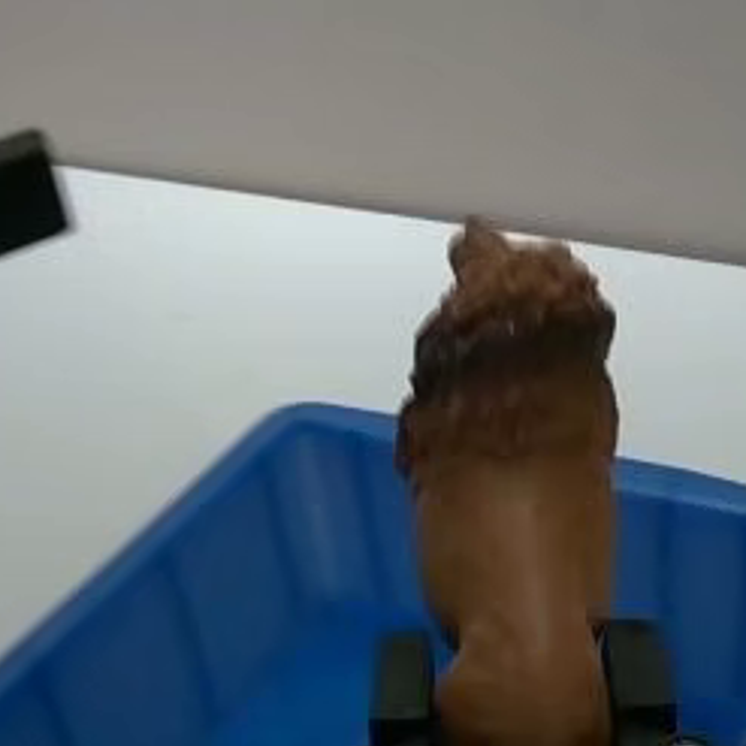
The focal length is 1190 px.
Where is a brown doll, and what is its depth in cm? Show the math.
Location: (508, 454)
Edges: (421, 563), (615, 567)
Apparent size = sqrt((615 - 421)**2 + (567 - 563)**2) = 194 px
True size ~ 2.7 cm
Depth = focal length * true size / apparent size = 1190 * 2.7 / 194 = 16.6 cm
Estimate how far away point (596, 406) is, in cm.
16.7
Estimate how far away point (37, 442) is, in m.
0.496
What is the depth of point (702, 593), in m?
0.323
